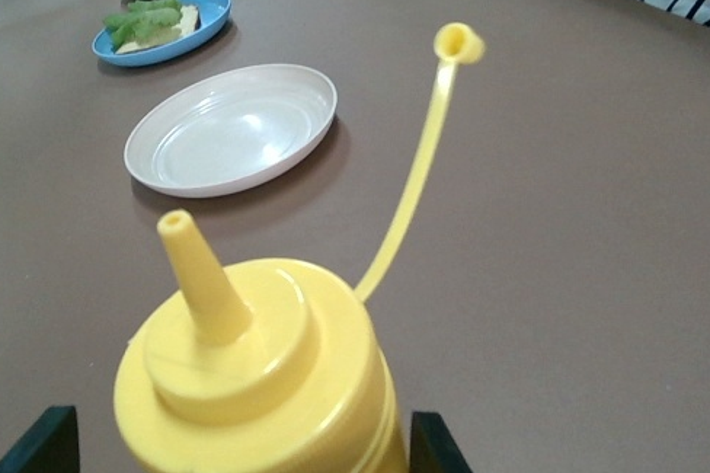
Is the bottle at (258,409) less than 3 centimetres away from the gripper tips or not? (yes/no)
No.
